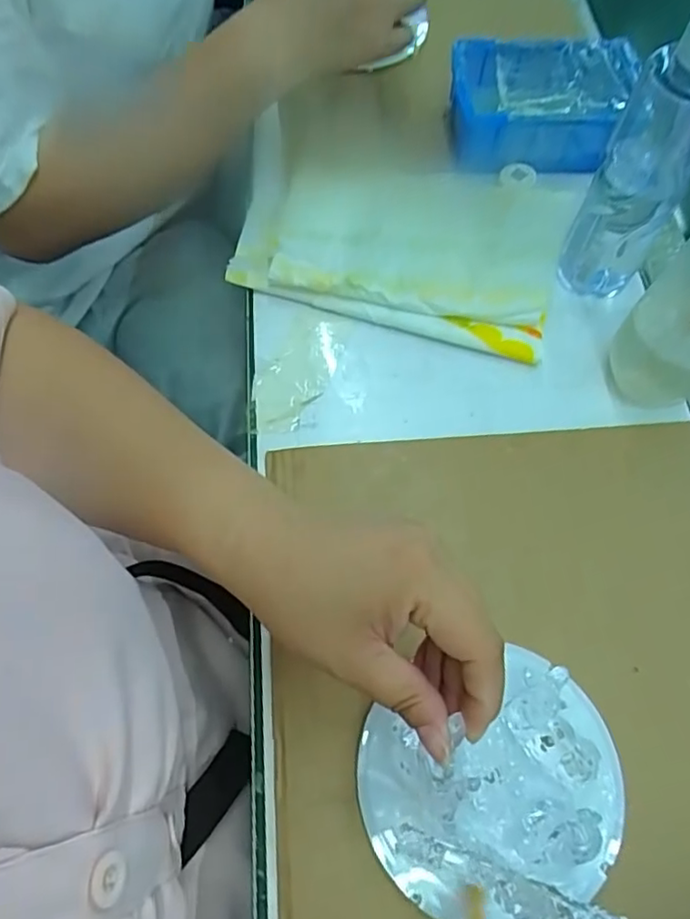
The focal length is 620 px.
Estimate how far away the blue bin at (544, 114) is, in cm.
48.8
